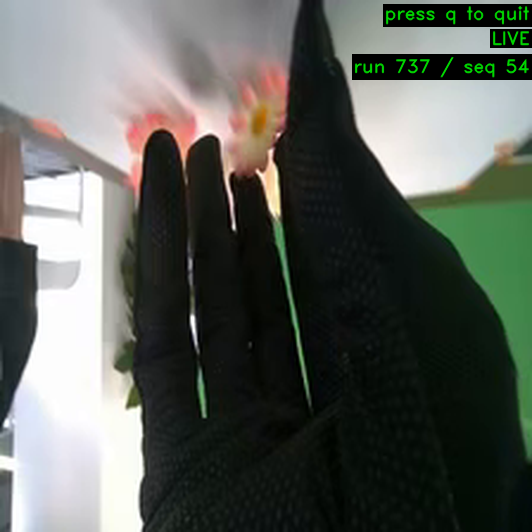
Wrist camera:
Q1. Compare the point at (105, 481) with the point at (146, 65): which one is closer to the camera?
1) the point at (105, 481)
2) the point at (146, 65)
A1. 2)

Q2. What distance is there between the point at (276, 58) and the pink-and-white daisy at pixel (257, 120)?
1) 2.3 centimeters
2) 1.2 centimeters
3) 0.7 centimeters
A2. 1)

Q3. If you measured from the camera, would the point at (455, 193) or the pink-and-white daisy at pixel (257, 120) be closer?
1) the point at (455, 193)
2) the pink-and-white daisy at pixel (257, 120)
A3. 2)

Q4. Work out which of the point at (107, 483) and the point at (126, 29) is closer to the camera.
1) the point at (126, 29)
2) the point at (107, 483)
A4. 1)

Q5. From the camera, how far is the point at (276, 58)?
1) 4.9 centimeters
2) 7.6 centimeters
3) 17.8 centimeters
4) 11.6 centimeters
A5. 4)

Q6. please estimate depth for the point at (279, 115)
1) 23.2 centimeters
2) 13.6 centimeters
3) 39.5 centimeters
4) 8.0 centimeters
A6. 2)

